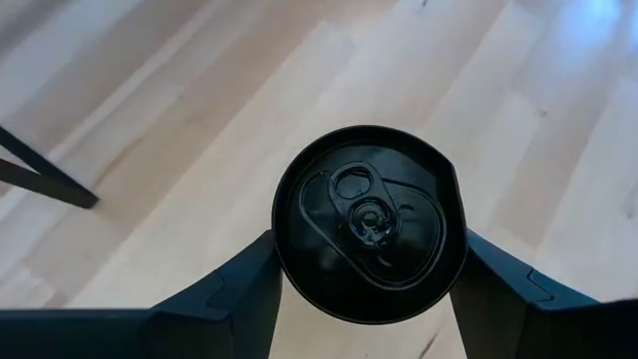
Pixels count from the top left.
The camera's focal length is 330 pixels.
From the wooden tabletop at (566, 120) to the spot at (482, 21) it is 13.2 cm.
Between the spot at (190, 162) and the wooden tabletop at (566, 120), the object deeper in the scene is the wooden tabletop at (566, 120).
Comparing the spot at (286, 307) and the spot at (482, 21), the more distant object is the spot at (482, 21).
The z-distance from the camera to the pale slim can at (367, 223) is 9.0 cm.
